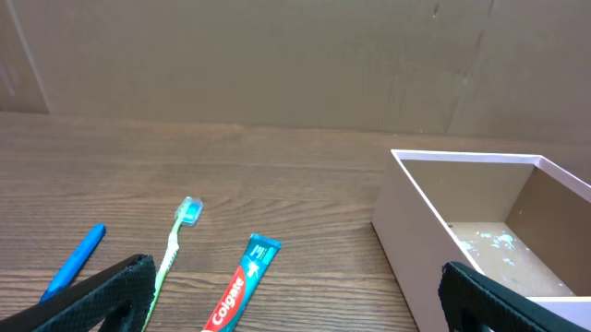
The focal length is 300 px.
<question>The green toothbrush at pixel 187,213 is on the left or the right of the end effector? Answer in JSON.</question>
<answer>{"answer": "left"}</answer>
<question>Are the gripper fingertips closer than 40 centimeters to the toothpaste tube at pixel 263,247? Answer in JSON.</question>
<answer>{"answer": true}</answer>
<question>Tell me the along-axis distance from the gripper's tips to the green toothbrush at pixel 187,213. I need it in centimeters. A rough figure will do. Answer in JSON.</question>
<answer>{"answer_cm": 22}</answer>
